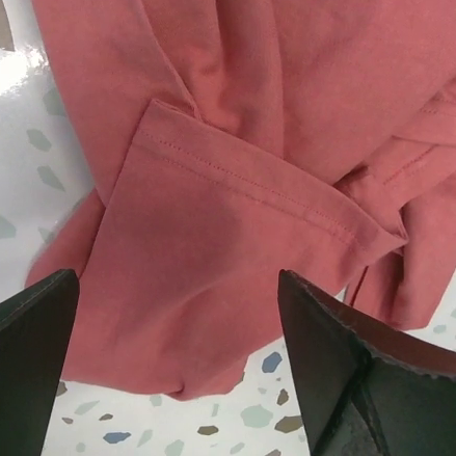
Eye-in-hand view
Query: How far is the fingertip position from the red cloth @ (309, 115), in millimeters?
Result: 86 mm
